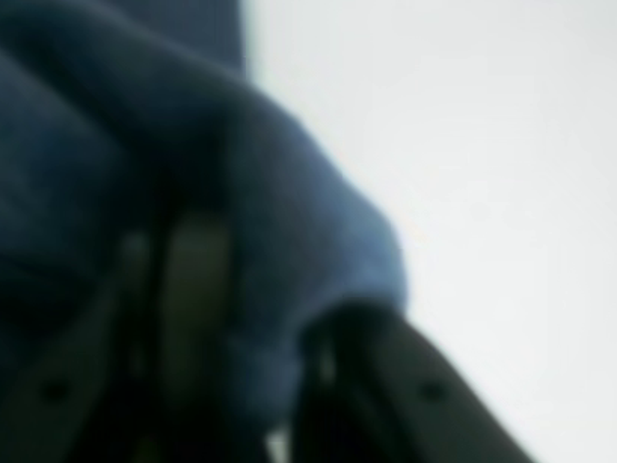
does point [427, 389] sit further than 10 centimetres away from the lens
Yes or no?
no

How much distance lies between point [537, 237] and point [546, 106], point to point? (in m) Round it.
0.08

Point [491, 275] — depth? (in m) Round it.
0.43

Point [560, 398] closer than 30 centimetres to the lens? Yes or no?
no

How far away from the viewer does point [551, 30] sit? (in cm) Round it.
50

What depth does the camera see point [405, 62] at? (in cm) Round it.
45

